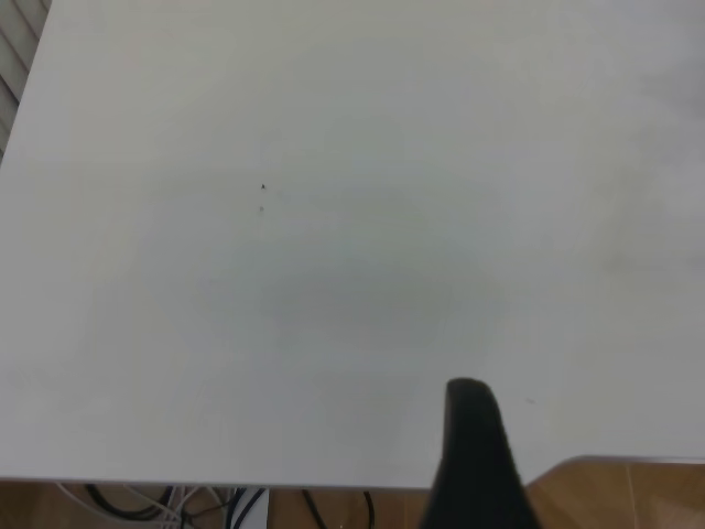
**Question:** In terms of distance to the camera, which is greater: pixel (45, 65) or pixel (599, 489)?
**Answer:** pixel (599, 489)

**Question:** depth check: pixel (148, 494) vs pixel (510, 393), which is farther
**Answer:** pixel (148, 494)

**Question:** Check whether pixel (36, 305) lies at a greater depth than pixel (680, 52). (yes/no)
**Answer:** No

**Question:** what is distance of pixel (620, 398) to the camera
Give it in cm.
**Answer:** 49

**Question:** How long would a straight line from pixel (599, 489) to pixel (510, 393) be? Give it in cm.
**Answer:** 100

